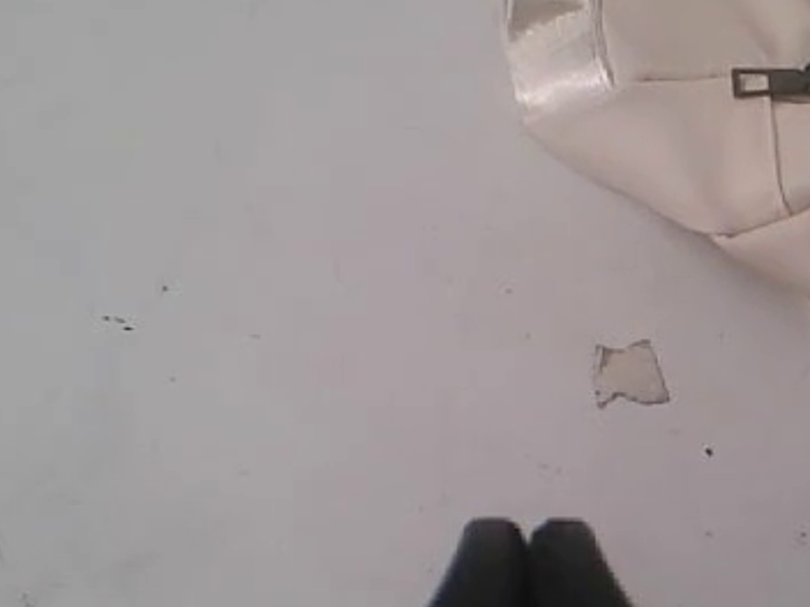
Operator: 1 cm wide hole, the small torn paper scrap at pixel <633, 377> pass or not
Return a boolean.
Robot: false
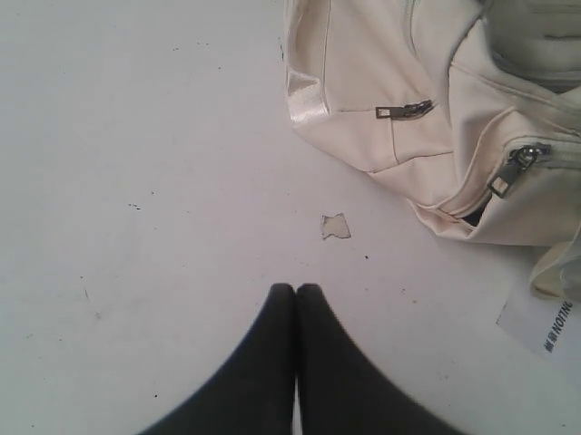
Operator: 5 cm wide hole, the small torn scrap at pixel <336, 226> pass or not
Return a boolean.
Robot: true
